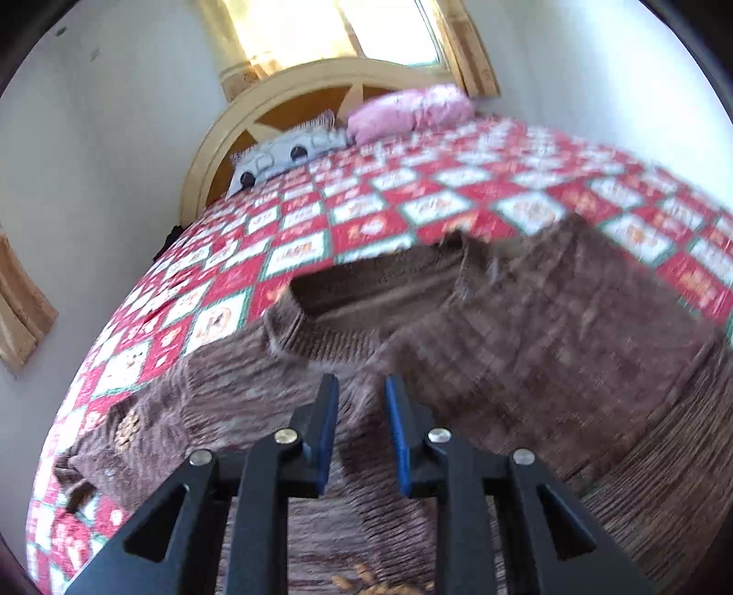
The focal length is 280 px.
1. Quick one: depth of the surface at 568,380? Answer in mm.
About 127 mm.
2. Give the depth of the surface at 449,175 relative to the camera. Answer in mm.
443 mm, roughly.
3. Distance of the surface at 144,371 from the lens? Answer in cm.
Maybe 28.3 cm.
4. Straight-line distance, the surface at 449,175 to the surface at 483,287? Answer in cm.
Approximately 33.4 cm.
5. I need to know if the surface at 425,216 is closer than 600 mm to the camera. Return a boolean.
True
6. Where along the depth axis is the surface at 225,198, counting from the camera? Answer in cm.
Approximately 122.5 cm.
